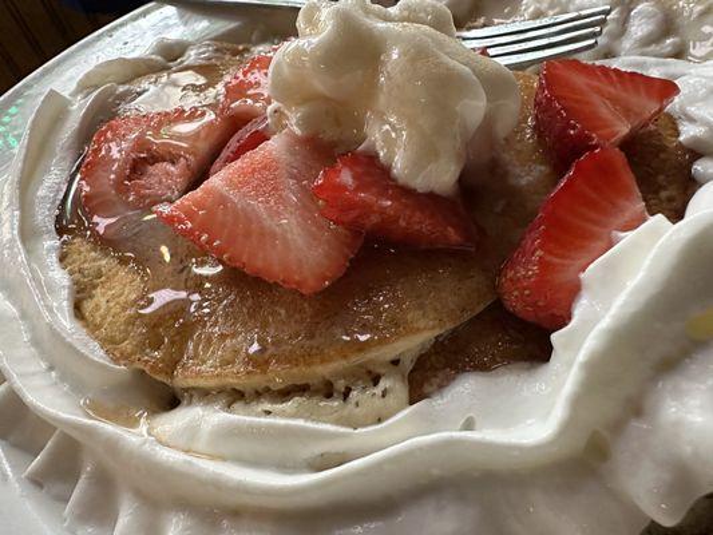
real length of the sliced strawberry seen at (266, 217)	4.0 cm
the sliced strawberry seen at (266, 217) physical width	2.8 cm
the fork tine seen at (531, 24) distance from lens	31.8 cm
